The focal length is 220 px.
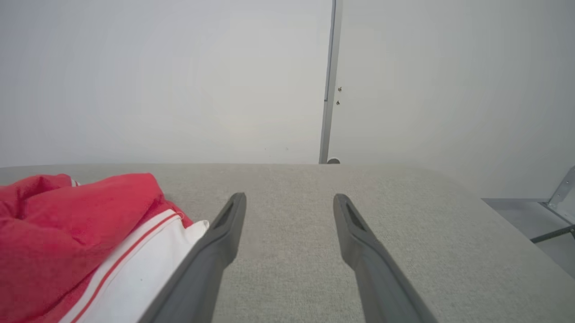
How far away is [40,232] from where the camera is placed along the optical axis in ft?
0.545

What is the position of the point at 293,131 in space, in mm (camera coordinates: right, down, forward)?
(15, -137, 641)

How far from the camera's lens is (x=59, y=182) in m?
0.264

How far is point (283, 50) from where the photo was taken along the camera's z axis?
0.538 m

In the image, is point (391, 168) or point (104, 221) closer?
point (104, 221)

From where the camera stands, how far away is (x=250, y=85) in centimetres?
57.7

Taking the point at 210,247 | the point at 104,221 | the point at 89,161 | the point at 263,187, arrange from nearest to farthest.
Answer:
1. the point at 210,247
2. the point at 104,221
3. the point at 263,187
4. the point at 89,161

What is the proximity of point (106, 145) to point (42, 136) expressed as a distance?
0.654ft

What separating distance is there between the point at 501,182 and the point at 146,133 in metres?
1.232

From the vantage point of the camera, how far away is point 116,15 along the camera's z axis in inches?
19.35

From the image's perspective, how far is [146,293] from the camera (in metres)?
0.190

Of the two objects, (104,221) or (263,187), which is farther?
(263,187)

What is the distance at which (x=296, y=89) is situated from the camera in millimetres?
584

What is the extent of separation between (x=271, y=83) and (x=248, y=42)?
105 mm

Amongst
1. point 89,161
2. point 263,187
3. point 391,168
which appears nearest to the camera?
point 263,187

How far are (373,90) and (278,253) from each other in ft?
1.943

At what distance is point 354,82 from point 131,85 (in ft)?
1.991

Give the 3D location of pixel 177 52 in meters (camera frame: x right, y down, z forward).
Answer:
(-0.271, -0.309, 0.536)

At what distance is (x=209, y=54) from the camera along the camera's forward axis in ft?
1.770

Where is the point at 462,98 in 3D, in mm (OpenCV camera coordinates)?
(529, -245, 658)

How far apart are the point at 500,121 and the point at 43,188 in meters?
1.087

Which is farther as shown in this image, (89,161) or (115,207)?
(89,161)

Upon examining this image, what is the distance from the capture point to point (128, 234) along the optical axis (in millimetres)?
217
